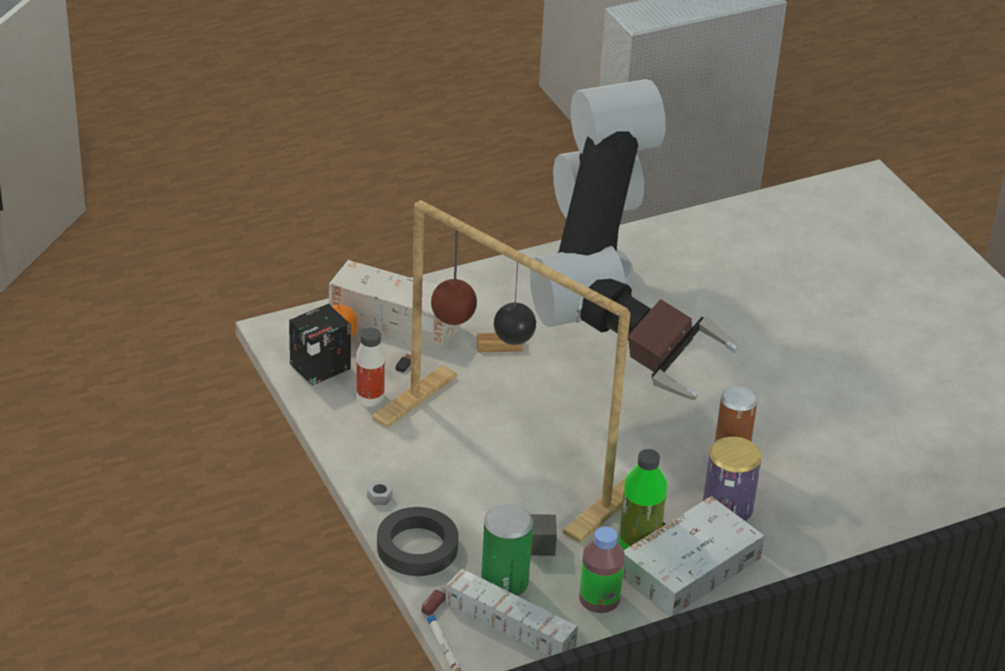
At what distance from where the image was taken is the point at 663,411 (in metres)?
3.303

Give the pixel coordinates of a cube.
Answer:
[544, 535]

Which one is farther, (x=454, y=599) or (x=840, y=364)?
(x=840, y=364)

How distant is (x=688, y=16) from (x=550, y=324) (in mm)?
1777

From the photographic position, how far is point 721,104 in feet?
16.241

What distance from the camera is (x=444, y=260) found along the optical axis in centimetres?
496.6

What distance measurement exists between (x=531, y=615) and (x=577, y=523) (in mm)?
220

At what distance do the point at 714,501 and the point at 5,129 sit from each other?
2.160 metres

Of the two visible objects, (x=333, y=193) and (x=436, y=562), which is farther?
(x=333, y=193)

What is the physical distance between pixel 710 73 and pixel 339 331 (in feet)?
6.041

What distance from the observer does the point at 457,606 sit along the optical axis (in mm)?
2957

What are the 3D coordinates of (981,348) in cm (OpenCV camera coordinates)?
(76.1, 2.1, 345.5)

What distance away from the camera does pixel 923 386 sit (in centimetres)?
337.6

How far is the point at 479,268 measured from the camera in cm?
356.3

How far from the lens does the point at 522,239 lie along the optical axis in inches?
198.52

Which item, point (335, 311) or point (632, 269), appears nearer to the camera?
point (335, 311)

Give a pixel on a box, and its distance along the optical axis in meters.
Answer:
[319, 344], 3.274 meters

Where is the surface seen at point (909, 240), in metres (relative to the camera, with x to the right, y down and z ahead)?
(0.688, -0.161, 3.676)

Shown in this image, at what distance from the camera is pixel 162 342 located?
4695 mm
